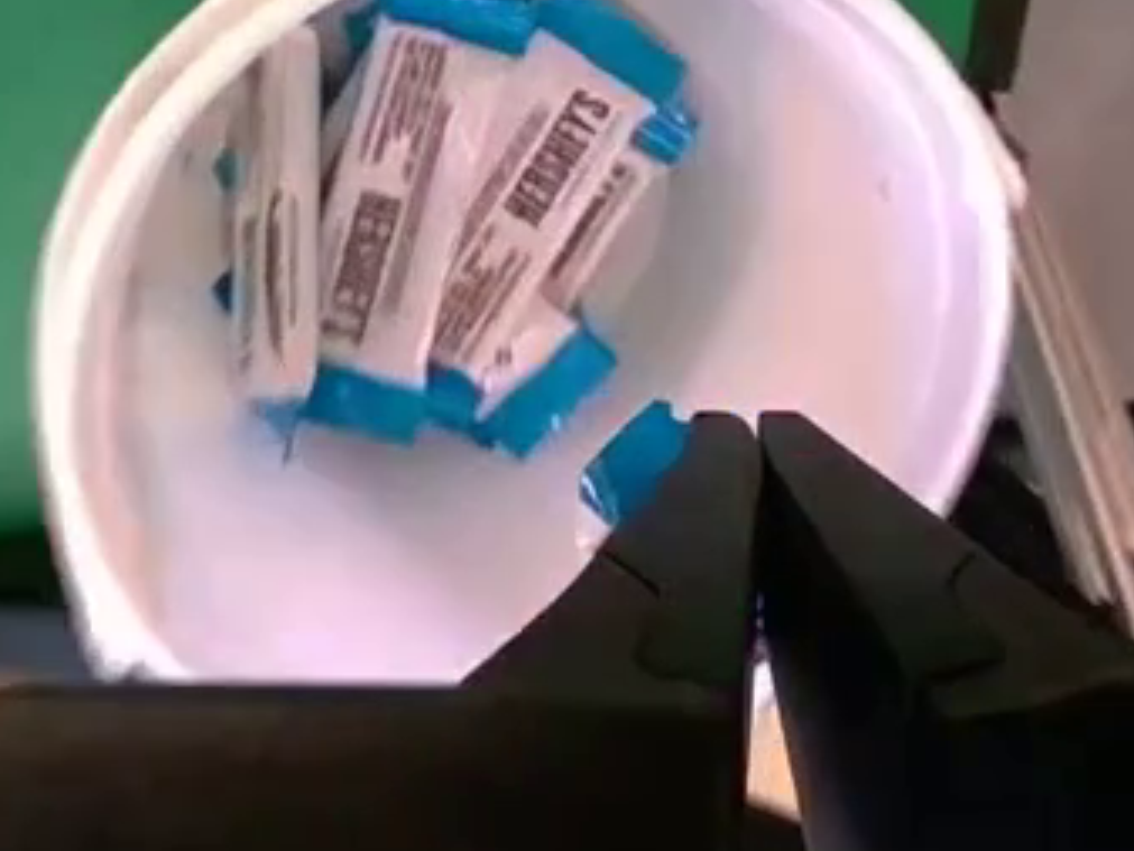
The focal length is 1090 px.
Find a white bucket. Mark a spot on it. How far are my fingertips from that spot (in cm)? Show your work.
Where the fingertips would meet: at (765, 469), depth ≈ 11.0 cm
White bucket: at (338, 566), depth ≈ 19.6 cm
Forward = object depth − fingertip depth = 19.6 − 11.0 = 8.6 cm
Right of the fingertips ≈ -6.9 cm
Down from the fingertips ≈ 3.3 cm
Distance = √(forward² + right² + down²) = √(8.6² + (-6.9)² + 3.3²) = 11.5 cm
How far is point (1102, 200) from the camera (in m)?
1.421
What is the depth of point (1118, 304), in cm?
150.5
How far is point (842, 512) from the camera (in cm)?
8.2
